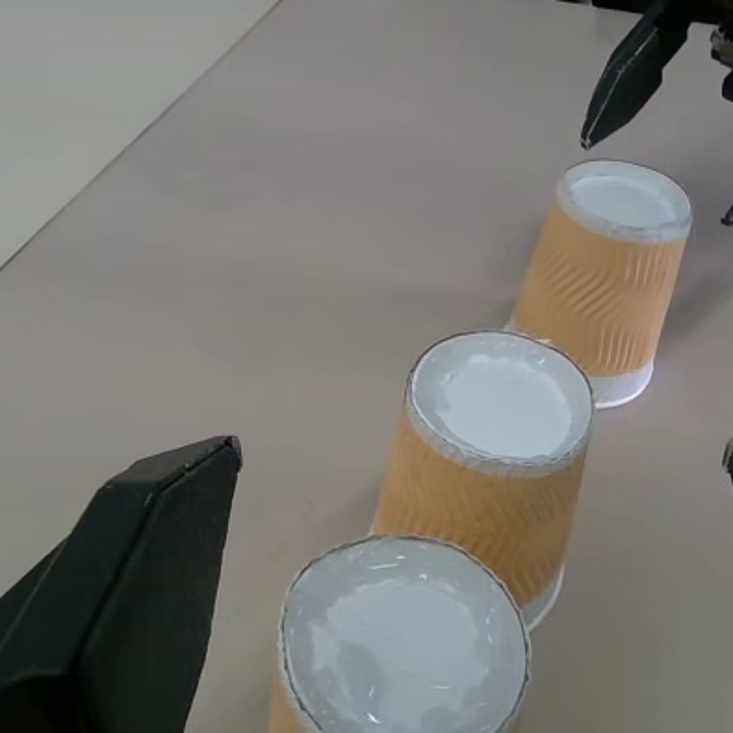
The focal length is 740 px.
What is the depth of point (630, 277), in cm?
28.4
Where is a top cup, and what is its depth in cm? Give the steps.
Pixel: (596, 292)
Opposite edges: (531, 263), (669, 299)
Apparent size = √((669 - 531)² + (299 - 263)²) = 143 px
Actual size ≈ 5.8 cm
Depth = focal length · actual size / apparent size = 740 · 5.8 / 143 = 30.0 cm
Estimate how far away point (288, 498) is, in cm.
27.2
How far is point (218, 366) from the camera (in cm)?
31.5
